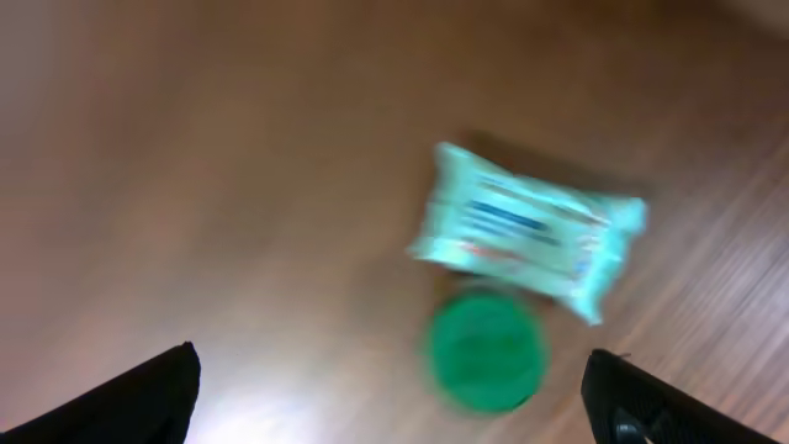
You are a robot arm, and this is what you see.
L/R offset to the wipes pack at column 524, row 231 from the tips? Roughly is fine.
right by 9 cm
Along the approach direction, how far must the gripper still advance to reach the wipes pack at column 524, row 231? Roughly is fine.
roughly 19 cm
